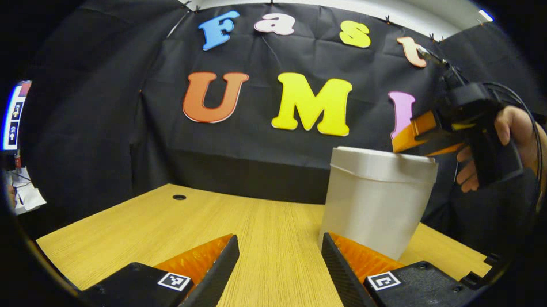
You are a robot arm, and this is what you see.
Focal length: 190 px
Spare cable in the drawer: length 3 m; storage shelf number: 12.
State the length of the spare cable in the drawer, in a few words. 3 m
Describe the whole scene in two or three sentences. A light wooden table stands in front of a black cloth backdrop decorated with colourful letters reading "Fast UMI". A white container sits on the right side of the table, and a hand at the right holds a black and orange device beside it. Two orange and black gripper fingers with square markers reach in from the bottom of the view.
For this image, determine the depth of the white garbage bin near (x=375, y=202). approximately 0.244 m
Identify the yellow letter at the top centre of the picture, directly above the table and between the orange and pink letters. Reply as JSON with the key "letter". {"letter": "M"}
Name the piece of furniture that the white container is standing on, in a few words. A wooden table
